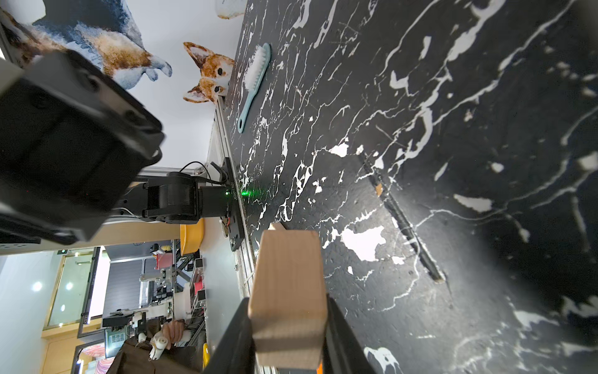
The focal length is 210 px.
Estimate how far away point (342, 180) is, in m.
0.180
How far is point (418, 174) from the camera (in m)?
0.126
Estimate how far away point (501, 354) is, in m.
0.094
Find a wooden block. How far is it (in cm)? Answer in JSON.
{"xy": [287, 312], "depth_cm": 7.3}
